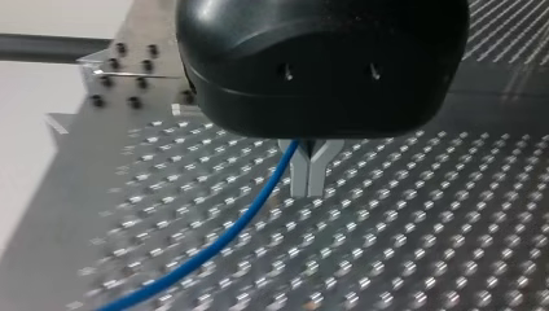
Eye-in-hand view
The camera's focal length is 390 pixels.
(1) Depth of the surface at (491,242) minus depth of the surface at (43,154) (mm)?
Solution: -43 mm
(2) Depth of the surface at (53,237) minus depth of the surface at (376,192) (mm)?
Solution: -54 mm
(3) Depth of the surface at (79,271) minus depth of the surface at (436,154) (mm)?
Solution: -105 mm
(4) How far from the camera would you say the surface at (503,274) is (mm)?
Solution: 243 mm
